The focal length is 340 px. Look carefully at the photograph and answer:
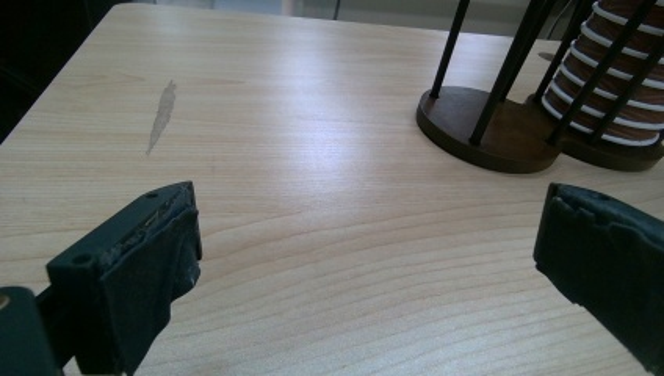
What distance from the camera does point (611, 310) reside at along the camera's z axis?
0.071m

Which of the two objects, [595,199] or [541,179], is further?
[541,179]

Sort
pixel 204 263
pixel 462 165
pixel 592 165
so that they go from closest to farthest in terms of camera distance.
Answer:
pixel 204 263, pixel 462 165, pixel 592 165

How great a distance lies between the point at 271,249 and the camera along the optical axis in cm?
15.3

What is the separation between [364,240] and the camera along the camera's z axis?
165 mm

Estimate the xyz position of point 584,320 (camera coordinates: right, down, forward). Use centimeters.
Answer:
(11.1, 5.8, 14.8)

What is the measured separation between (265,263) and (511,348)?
105mm

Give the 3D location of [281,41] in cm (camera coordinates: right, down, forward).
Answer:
(-5.3, -15.4, 35.5)

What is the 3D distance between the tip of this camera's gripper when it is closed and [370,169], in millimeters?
98

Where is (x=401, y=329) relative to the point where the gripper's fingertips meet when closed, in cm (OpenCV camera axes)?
(1.8, 4.8, 1.9)

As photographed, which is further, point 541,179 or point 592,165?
point 592,165

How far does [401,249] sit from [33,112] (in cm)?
23.0

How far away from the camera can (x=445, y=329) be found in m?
0.135

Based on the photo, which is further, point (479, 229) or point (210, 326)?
point (479, 229)

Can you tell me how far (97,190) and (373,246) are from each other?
13.7 cm

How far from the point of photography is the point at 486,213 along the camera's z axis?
19.3 cm

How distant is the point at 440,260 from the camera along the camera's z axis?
0.162 meters

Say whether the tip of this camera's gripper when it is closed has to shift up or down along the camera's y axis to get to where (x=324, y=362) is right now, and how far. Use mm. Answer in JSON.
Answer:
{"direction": "down", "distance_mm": 54}

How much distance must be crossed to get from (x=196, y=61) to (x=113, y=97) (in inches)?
3.25

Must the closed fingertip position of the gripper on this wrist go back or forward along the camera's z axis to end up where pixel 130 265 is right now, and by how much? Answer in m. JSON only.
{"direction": "back", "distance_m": 0.054}

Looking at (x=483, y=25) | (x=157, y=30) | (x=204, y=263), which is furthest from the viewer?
(x=483, y=25)

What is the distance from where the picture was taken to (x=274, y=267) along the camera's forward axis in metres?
0.146

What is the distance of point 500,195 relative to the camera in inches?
8.22

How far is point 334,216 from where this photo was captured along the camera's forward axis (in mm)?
174

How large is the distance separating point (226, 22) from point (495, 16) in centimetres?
165.8

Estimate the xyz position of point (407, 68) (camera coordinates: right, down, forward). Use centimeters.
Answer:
(7.9, -12.5, 35.2)

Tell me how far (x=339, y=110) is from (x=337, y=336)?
0.577ft
